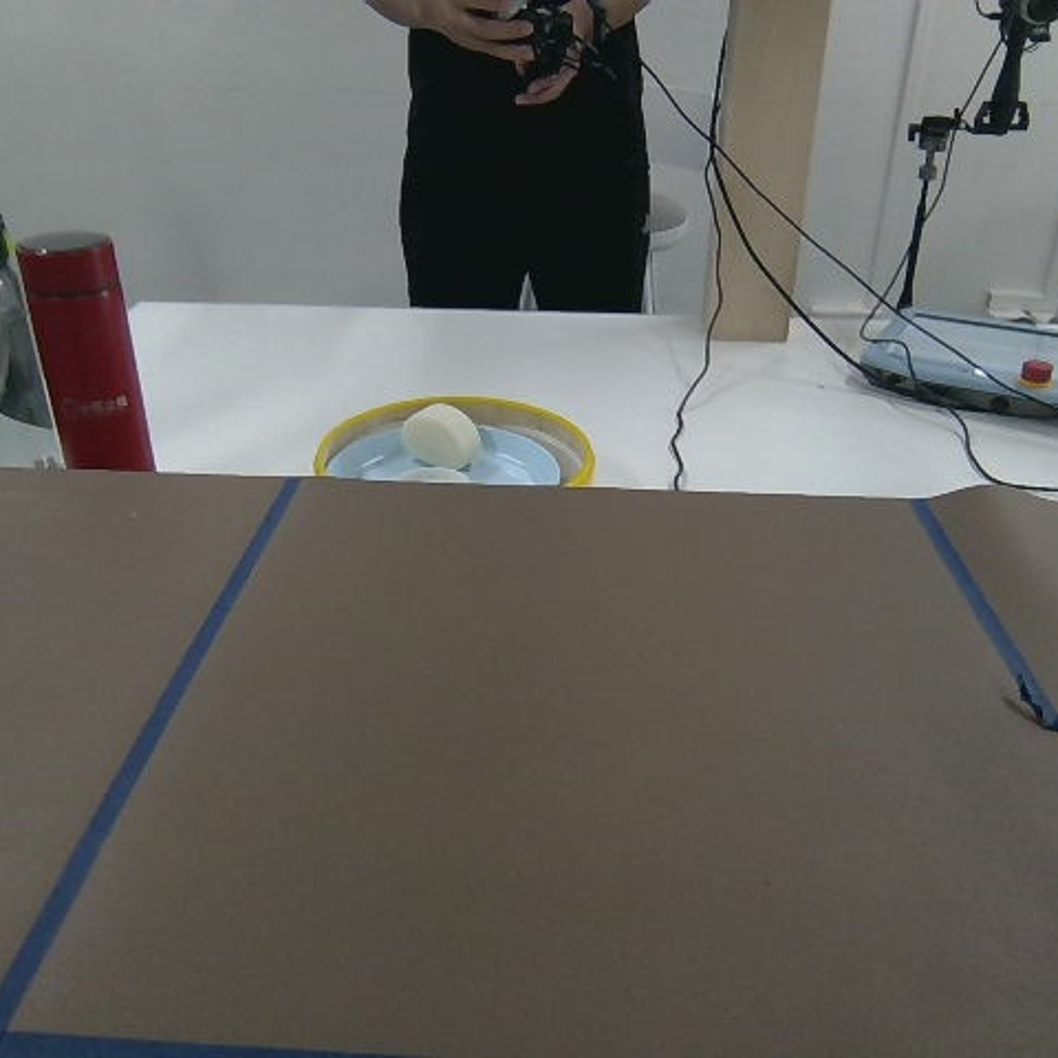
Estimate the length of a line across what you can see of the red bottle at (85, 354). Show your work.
True size ≈ 6.1 cm
Endpoints: (42, 364), (130, 345)
Size in pixels = sqrt((130 - 42)^2 + (364 - 345)^2) = 90 px
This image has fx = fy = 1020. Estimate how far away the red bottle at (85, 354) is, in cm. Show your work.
Depth = focal length * true size / size in pixels = 1020 * 6.1 / 90 = 69.1 cm
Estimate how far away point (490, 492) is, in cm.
65.4
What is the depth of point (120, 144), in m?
2.407
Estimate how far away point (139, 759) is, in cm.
43.9
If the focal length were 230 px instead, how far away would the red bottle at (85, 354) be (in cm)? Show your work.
Depth = focal length * true size / size in pixels = 230 * 6.1 / 90 = 15.6 cm
